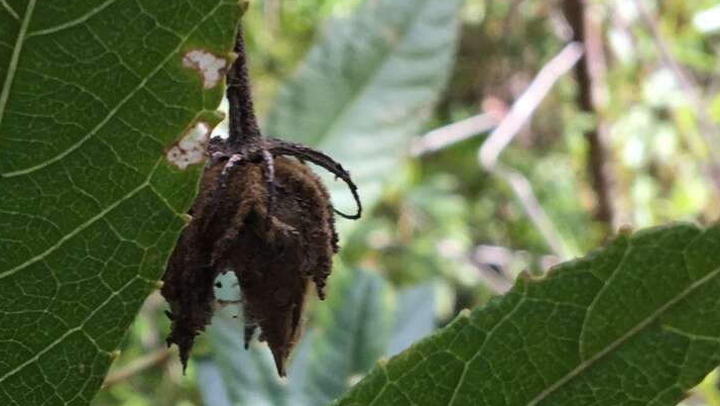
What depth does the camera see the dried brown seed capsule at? 0.229 metres.
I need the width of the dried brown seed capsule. 0.018 metres.
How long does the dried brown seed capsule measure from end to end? 0.037 metres.
